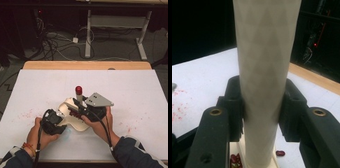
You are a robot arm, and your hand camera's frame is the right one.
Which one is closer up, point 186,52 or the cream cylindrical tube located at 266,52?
the cream cylindrical tube located at 266,52
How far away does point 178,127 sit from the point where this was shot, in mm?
about 240 mm
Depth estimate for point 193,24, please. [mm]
about 1007 mm
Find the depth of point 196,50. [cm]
about 110.4 cm
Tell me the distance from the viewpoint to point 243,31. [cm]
about 6.1 cm
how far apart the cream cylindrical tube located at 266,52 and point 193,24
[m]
about 1.109 m
